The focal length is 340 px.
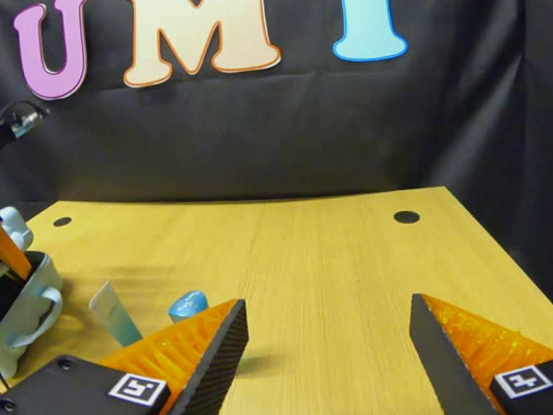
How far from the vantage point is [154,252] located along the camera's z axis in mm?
623

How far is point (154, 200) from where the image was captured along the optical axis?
0.835m

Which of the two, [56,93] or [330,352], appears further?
[56,93]

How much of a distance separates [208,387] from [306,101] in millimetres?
682

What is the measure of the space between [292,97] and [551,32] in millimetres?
683

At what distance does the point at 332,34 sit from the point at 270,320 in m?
0.637

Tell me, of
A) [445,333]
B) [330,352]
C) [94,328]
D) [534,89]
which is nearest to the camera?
[445,333]

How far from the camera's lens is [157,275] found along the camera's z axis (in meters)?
0.555

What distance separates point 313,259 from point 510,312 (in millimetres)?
335

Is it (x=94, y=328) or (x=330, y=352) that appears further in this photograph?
(x=94, y=328)

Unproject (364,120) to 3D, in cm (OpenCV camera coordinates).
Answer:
(19.4, -21.9, 70.0)

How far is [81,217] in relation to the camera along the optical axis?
30.28 inches

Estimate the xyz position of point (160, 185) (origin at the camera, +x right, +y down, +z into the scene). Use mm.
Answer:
(-295, -54, 813)

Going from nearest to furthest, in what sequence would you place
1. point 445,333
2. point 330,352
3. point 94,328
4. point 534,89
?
point 445,333
point 330,352
point 94,328
point 534,89

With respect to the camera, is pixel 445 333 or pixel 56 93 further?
pixel 56 93

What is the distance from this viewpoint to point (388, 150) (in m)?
0.731

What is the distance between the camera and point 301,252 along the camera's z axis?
59.3 cm

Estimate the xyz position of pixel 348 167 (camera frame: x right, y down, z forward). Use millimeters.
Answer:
(167, -103, 758)

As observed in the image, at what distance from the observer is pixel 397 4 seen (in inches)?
22.80

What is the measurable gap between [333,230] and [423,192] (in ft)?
0.918

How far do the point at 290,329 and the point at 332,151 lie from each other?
1.541 feet

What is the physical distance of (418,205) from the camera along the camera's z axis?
0.698 meters

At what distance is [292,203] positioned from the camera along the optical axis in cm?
77.5
